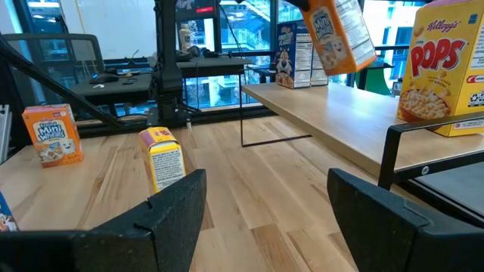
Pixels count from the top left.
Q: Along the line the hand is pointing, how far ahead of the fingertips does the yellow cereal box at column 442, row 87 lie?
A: Around 5.6 in to go.
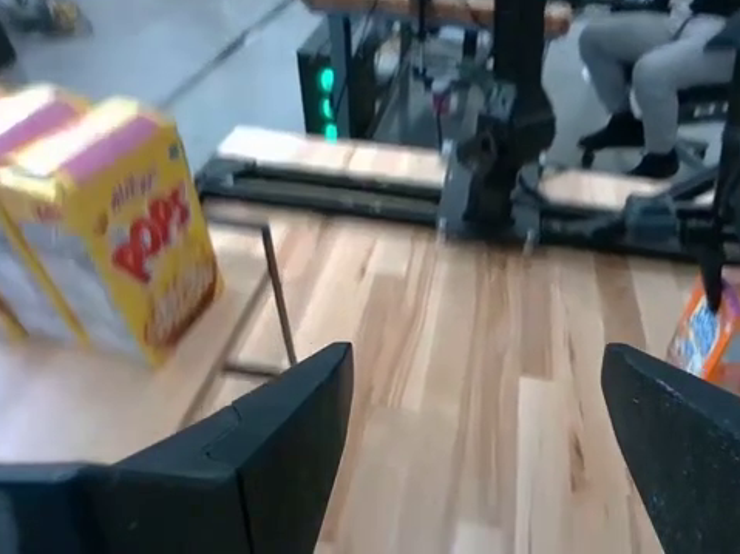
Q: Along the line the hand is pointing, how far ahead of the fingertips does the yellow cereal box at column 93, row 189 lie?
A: Around 4.8 in to go.
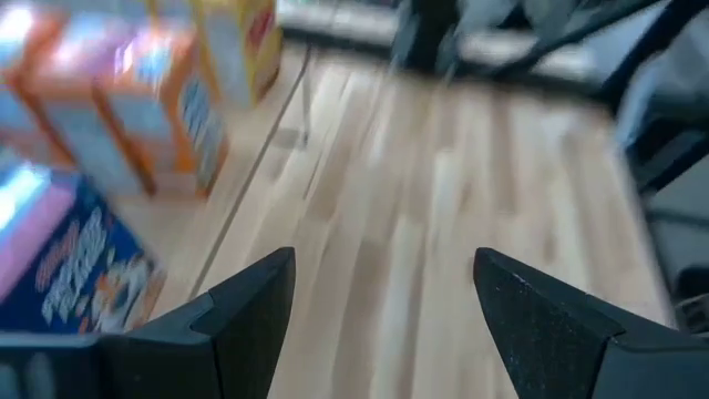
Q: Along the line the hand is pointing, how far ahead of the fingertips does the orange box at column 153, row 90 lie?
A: Around 5.4 in to go.
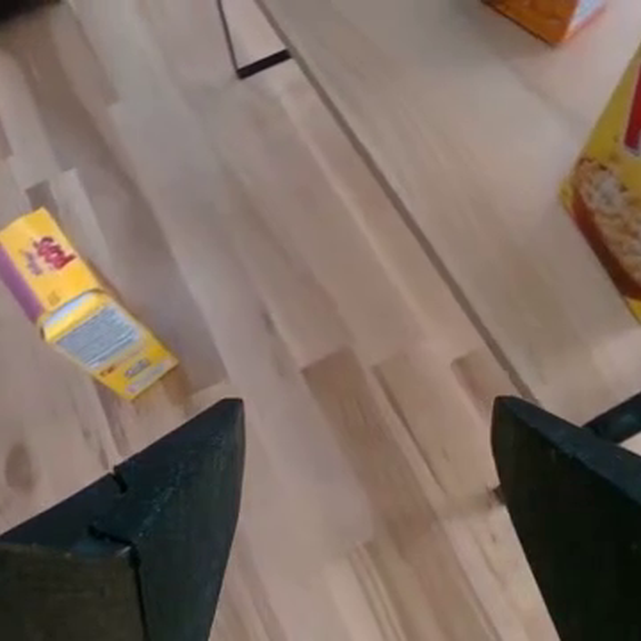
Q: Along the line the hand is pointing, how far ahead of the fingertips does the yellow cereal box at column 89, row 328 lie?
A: Around 7.3 in to go.
